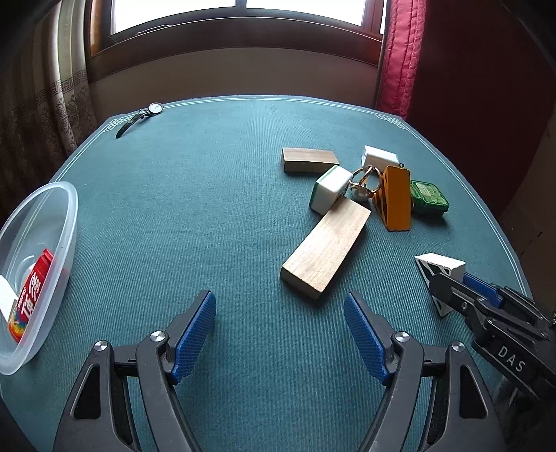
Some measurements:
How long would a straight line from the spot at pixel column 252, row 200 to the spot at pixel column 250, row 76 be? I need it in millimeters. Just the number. 598
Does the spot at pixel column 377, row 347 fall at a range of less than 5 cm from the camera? Nope
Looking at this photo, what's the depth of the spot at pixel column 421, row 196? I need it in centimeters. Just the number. 18.4
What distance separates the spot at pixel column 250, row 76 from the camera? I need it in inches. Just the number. 21.2
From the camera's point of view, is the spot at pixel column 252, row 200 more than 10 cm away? Yep
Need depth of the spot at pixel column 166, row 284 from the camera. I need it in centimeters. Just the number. 12.8
